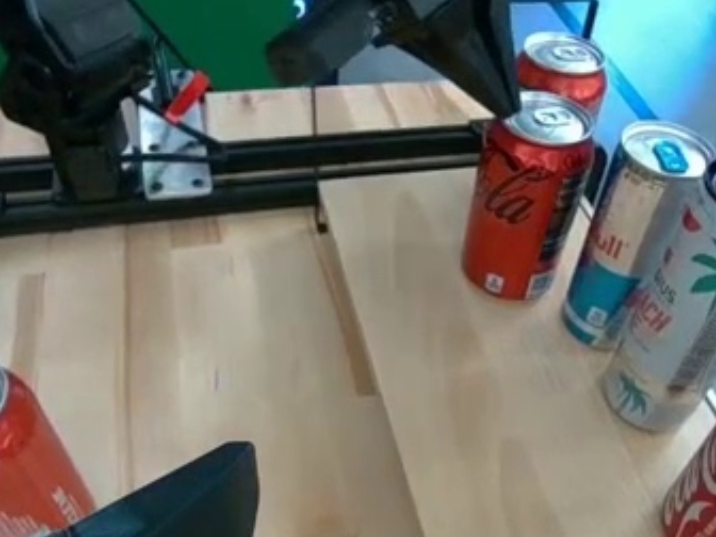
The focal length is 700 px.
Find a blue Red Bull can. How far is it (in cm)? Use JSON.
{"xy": [665, 154], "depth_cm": 35.8}
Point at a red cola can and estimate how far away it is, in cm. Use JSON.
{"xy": [538, 143], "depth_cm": 37.4}
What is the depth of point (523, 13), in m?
2.774
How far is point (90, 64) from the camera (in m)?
0.439
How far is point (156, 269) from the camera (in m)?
0.512
